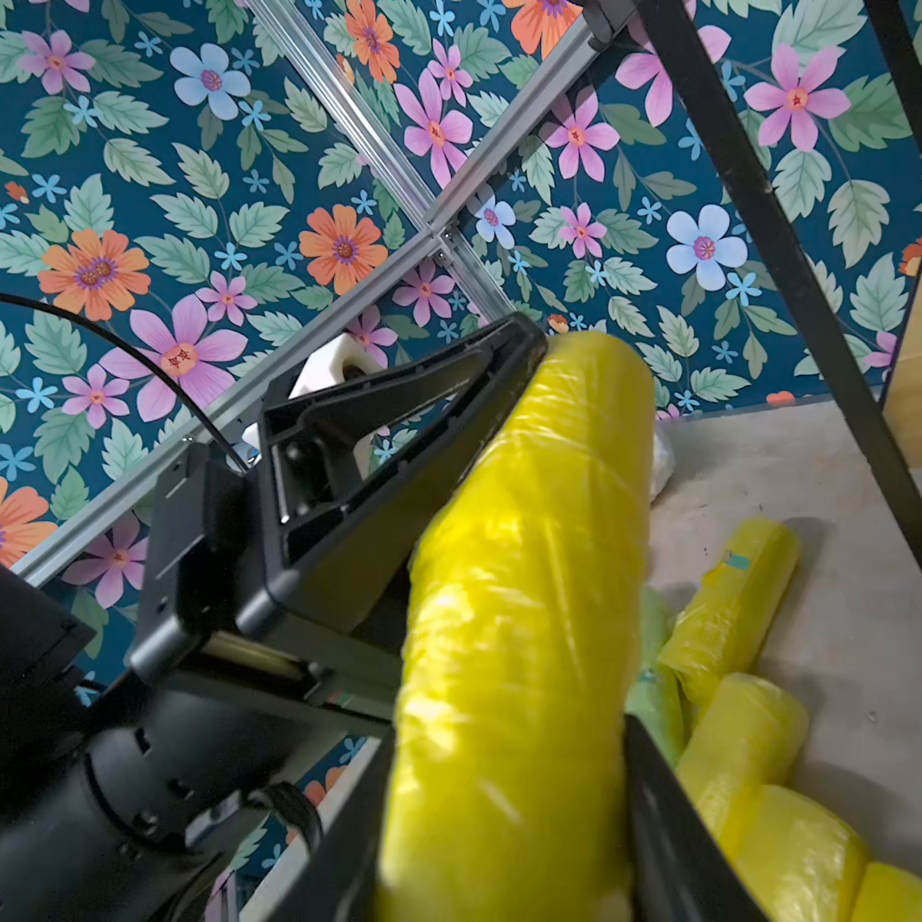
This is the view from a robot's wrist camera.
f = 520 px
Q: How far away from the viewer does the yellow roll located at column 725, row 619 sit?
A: 357 millimeters
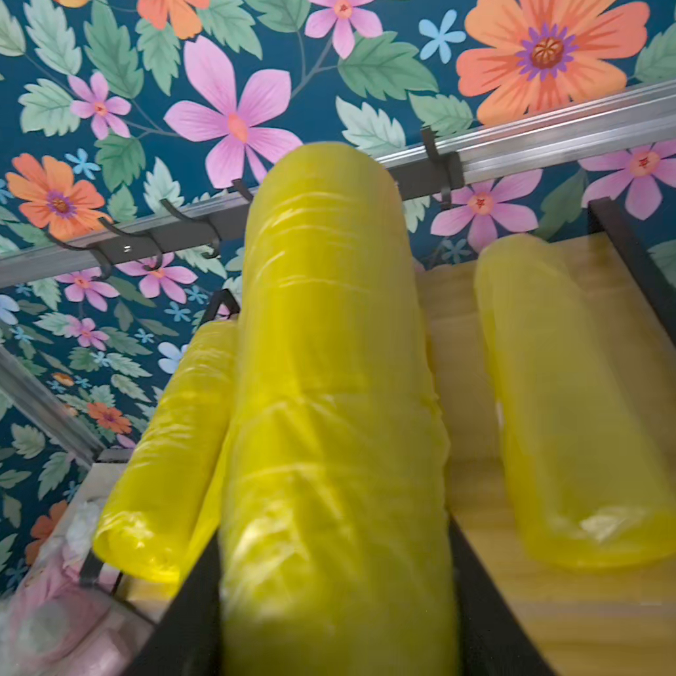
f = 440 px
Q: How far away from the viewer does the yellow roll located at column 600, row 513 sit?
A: 146 millimeters
